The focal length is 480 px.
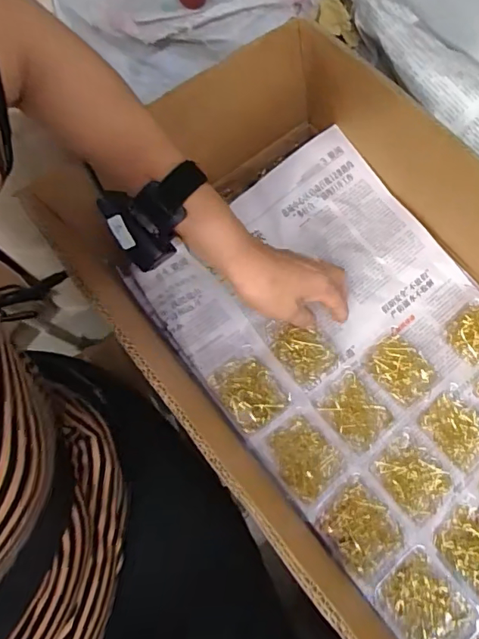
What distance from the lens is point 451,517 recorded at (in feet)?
1.382

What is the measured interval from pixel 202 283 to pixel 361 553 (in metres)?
0.311

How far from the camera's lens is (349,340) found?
1.637 ft

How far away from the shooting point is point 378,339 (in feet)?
1.628

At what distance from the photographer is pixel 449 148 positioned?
1.315 ft

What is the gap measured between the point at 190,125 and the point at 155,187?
15.1 centimetres

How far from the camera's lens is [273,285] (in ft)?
1.321

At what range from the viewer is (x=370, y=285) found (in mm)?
510

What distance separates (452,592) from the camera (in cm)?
40.1

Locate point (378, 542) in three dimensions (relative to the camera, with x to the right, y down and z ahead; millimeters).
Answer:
(135, 200, 424)

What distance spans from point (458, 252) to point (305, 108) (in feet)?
0.859

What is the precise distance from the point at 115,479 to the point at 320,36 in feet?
1.506

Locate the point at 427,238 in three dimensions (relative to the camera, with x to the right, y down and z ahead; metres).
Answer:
(0.228, -0.097, 0.515)

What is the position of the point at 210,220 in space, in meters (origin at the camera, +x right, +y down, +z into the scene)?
(-0.013, -0.081, 0.390)

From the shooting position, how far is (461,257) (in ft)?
1.629

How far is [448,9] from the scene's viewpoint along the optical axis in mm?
451

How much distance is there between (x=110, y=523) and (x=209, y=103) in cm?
39.8
